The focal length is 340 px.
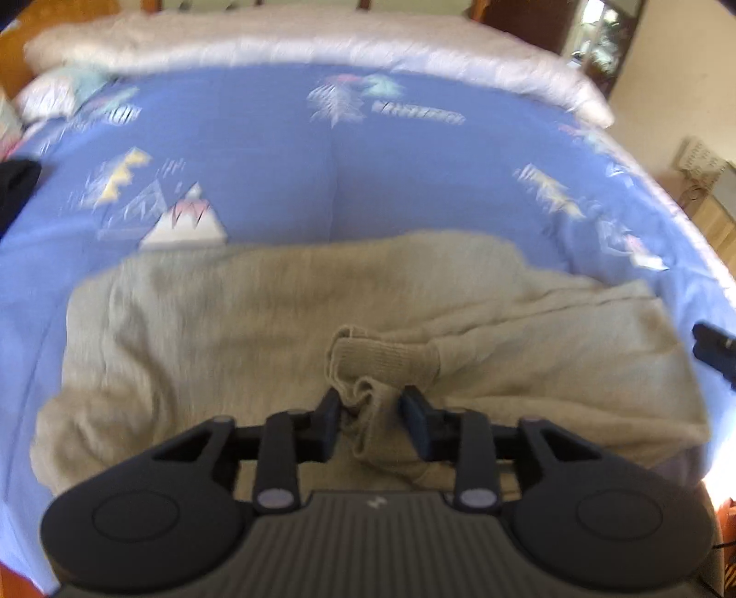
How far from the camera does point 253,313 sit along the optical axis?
0.191 m

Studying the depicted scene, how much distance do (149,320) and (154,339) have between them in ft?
0.041

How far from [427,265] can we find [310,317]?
0.266 ft

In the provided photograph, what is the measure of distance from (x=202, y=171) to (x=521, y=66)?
87.4 cm

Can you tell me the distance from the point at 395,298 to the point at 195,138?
389mm

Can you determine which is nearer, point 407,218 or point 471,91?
point 407,218

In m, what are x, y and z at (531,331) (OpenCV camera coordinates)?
(0.088, 0.007, 0.180)

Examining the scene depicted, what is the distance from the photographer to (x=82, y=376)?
0.143 meters

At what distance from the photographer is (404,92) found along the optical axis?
1.948 ft

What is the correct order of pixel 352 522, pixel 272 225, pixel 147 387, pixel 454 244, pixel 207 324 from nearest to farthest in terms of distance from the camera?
pixel 352 522 → pixel 147 387 → pixel 207 324 → pixel 454 244 → pixel 272 225

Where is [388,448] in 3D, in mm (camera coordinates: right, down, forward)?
(6, 56, 142)

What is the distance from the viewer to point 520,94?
2.468 ft

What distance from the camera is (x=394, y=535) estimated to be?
0.166 feet

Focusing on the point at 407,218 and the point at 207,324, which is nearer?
the point at 207,324

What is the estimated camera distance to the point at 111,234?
0.259 m

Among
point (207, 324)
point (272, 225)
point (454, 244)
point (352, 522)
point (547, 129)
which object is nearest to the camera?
point (352, 522)

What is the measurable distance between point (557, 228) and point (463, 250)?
8.87 inches

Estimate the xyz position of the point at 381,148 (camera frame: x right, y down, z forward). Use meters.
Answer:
(0.008, -0.223, 0.413)

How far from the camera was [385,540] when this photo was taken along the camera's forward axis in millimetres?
50

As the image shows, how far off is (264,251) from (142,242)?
154 mm

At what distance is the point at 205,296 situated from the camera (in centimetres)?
18.5

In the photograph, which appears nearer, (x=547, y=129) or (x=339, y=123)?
(x=339, y=123)

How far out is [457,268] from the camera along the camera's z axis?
8.45 inches
